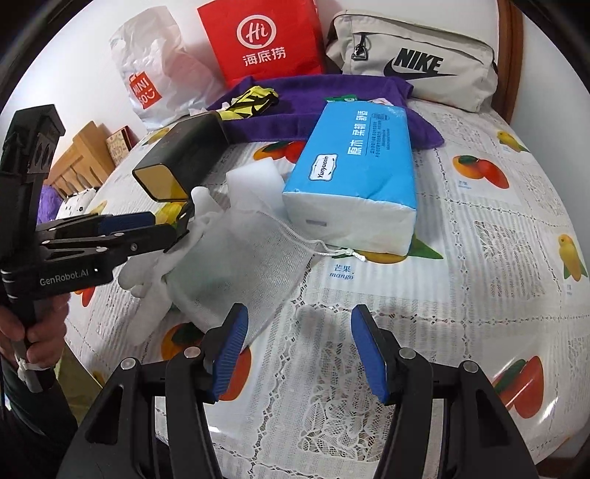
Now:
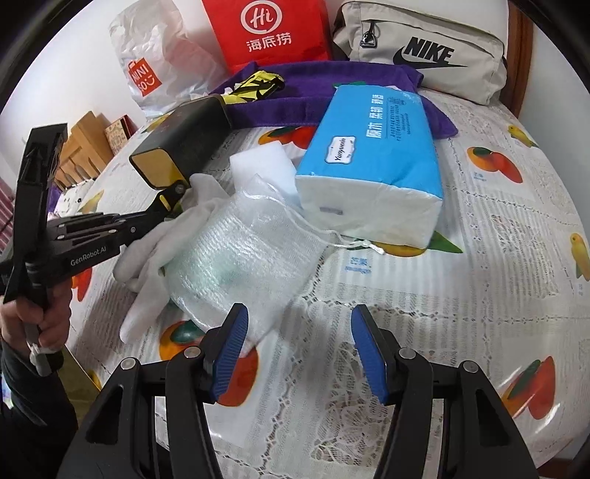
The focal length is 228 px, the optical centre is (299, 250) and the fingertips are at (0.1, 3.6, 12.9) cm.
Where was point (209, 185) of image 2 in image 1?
[207, 198]
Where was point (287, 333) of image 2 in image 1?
[277, 334]
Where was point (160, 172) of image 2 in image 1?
[162, 186]
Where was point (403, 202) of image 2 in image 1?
[380, 214]
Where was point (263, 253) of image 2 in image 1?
[255, 262]
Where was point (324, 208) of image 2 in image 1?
[309, 220]
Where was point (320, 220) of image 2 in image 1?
[307, 231]
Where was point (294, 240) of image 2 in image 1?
[283, 250]
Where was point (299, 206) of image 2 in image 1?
[287, 219]
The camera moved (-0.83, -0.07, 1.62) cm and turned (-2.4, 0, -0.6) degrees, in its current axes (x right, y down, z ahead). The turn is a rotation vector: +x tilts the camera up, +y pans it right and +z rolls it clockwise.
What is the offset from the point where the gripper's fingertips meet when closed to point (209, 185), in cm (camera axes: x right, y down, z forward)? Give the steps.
Same point in image 1: (207, 198)
Lens distortion: small
With the camera's turn undone = (207, 198) rotated by (2.4, 0, 0.6) degrees = (207, 187)
Disparity in x = 207 - 209 = -2 px, too small to triangulate
Estimated depth ~ 19.5 cm
Right of the camera ~ -8.5 cm
Down from the camera ~ -6.1 cm
Offset = (right, down, depth) - fingertips = (-8.5, -6.1, 19.5) - (0.1, 3.6, 12.9) = (-8.6, -9.7, 6.6) cm
If I closed now, would that point be between the fingertips? no
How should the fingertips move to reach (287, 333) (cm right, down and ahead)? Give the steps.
Same point in image 1: (277, 334)
Lens distortion: small
With the camera's turn undone = (277, 334) rotated by (2.4, 0, 0.6) degrees = (276, 323)
Disparity in x = 276 - 287 = -11 px
Pixels from centre = 276 - 299 = -23 px
Depth = (focal length * move right - pixels from centre * move ahead) / disparity = (228 * (-0.83) - (-23) * 1.62) / (-11) = (-189.24 - (-37.26)) / (-11) = -151.98 / (-11) = 13.8 cm
Right of the camera ~ -0.8 cm
Down from the camera ~ 5.3 cm
Offset = (right, down, depth) - fingertips = (-0.8, 5.3, 13.8) - (0.1, 3.6, 12.9) = (-0.9, 1.7, 0.9) cm
If I closed now, would that point be between the fingertips? no
